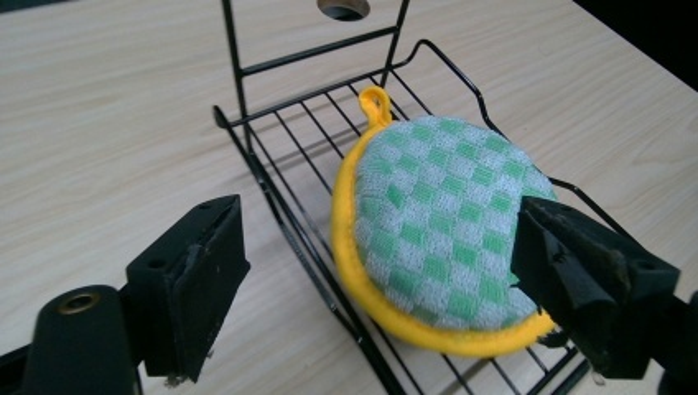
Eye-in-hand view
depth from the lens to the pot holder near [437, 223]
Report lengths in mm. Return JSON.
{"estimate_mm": 155}
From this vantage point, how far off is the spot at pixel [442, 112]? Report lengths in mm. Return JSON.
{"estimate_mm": 279}
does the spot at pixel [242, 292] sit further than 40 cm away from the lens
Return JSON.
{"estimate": false}
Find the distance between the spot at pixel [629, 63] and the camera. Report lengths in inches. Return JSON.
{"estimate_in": 13.8}
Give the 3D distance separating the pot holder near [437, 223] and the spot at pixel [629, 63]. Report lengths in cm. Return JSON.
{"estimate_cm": 34.0}
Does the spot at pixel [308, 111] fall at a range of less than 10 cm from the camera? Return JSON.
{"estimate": false}
